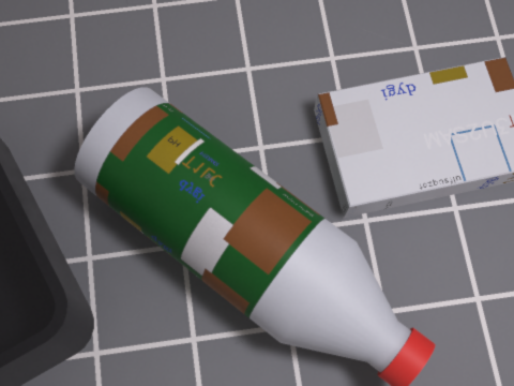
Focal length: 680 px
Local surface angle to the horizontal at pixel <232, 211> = 2°
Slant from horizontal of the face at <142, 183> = 31°
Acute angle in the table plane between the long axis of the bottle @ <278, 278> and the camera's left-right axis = 38°
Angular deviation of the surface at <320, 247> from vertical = 68°
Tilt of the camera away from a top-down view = 18°
